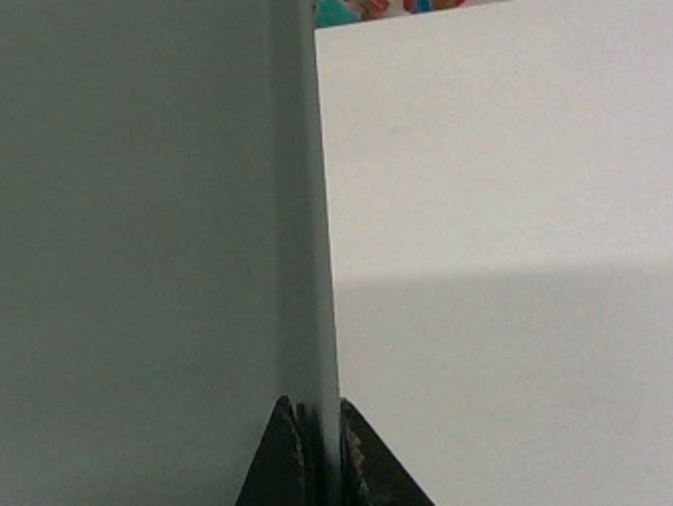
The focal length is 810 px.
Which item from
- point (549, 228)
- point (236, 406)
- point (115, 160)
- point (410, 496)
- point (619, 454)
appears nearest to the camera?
point (410, 496)

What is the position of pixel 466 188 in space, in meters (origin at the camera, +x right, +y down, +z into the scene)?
(0.063, -0.032, 0.407)

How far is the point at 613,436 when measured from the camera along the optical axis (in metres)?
0.31

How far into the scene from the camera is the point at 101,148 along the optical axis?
0.434ft

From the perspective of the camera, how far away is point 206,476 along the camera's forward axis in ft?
0.34

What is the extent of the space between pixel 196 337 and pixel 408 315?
24.9cm

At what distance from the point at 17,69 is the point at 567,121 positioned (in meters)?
0.34

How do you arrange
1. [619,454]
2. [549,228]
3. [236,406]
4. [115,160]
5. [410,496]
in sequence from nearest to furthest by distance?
[410,496]
[236,406]
[115,160]
[619,454]
[549,228]

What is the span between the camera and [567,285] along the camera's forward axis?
363 millimetres

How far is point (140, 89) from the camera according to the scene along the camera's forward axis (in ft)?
0.45

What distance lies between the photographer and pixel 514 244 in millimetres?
380

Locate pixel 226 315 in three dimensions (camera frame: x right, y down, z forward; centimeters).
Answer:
(-1.6, 0.9, 11.6)

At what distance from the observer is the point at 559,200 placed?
1.301 ft

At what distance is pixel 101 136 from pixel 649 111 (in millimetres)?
361

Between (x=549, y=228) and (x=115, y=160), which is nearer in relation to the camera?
(x=115, y=160)

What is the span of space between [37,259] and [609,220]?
31.4 cm

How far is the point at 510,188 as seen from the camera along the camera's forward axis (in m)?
0.40

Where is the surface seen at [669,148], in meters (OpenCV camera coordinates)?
(0.160, -0.051, 0.414)

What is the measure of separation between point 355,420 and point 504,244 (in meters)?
0.30

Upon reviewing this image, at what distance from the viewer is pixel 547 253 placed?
0.38m

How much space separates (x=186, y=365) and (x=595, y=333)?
26.5 cm

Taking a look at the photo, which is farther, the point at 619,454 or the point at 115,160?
the point at 619,454

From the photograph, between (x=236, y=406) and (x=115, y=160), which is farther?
(x=115, y=160)
